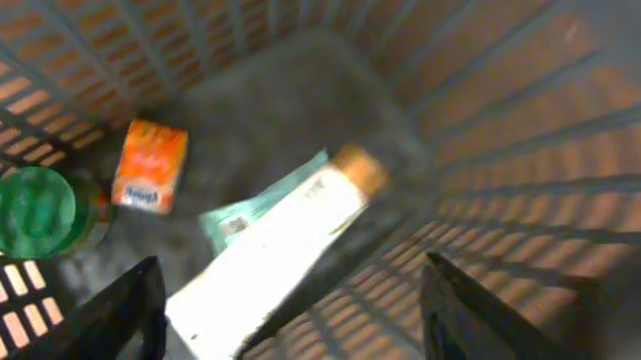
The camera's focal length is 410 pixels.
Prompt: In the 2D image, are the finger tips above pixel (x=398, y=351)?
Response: yes

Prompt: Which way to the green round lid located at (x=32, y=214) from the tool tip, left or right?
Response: left

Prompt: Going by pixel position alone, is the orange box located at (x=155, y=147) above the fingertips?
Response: yes

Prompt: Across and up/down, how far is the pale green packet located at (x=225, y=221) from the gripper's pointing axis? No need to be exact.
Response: left by 62 millimeters, then down by 156 millimeters

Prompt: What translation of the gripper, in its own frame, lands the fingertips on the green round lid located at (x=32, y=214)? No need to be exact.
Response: left by 190 millimeters, then down by 109 millimeters, then forward by 166 millimeters

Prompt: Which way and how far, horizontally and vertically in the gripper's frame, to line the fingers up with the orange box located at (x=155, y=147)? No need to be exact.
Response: left by 124 millimeters, then down by 99 millimeters

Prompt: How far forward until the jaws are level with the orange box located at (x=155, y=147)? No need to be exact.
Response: 251 millimeters

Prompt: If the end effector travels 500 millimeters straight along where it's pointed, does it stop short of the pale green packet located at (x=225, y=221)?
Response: no

